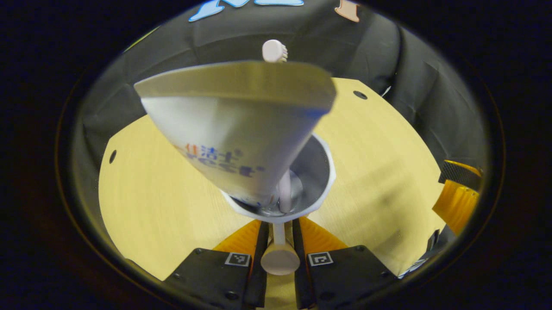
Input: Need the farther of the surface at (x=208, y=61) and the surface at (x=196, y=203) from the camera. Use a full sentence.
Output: Between the surface at (x=208, y=61) and the surface at (x=196, y=203), the more distant from the lens is the surface at (x=208, y=61).
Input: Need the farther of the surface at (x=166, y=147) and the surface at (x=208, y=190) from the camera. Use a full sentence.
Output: Between the surface at (x=166, y=147) and the surface at (x=208, y=190), the more distant from the lens is the surface at (x=166, y=147).
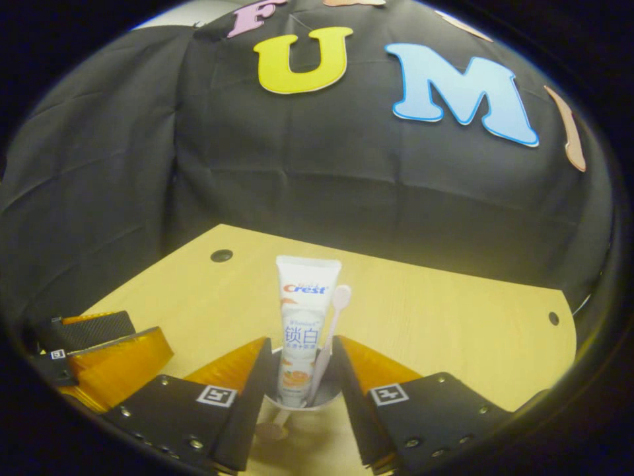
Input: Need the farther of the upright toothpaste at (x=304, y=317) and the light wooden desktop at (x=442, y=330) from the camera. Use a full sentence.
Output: Between the upright toothpaste at (x=304, y=317) and the light wooden desktop at (x=442, y=330), the more distant from the lens is the light wooden desktop.
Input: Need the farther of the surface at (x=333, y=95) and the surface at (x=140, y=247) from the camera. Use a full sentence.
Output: Between the surface at (x=333, y=95) and the surface at (x=140, y=247), the more distant from the lens is the surface at (x=140, y=247).
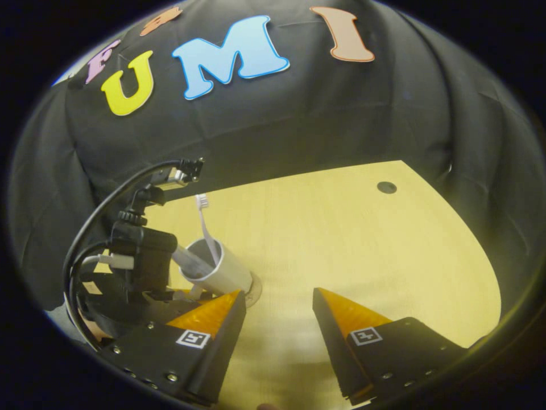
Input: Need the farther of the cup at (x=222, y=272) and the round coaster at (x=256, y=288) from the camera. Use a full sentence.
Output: Between the cup at (x=222, y=272) and the round coaster at (x=256, y=288), the more distant from the lens is the round coaster.
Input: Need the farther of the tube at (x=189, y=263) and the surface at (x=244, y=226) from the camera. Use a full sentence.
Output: Between the tube at (x=189, y=263) and the surface at (x=244, y=226), the more distant from the lens is the surface at (x=244, y=226).
